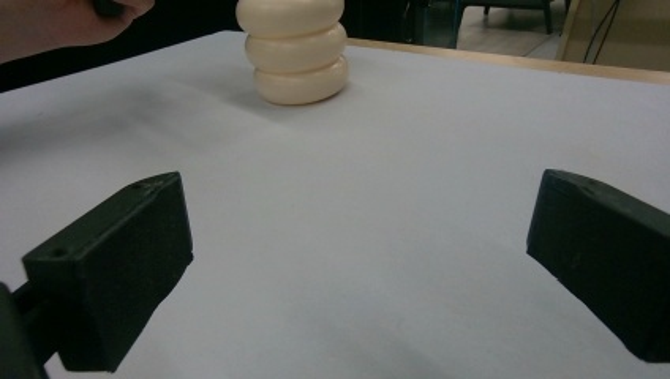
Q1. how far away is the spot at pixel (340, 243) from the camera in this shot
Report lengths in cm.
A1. about 19.0 cm

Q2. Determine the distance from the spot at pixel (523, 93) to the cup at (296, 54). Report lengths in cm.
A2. about 21.4 cm

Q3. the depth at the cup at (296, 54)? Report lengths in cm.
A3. about 31.4 cm

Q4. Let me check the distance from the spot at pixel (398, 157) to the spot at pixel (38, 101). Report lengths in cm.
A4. about 48.2 cm

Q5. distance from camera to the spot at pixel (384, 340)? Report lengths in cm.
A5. about 14.3 cm

